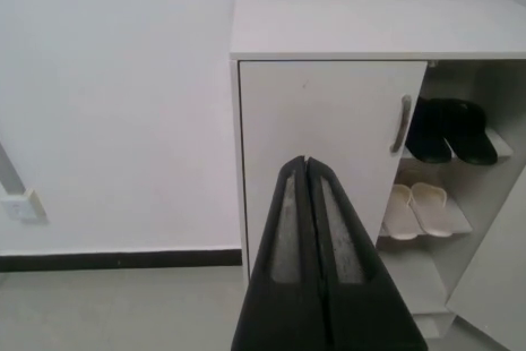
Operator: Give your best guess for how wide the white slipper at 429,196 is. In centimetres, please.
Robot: Approx. 8.1 centimetres
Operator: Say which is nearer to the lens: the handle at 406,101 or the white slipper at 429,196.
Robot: The handle
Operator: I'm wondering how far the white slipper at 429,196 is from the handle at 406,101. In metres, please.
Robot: Approx. 0.466 metres
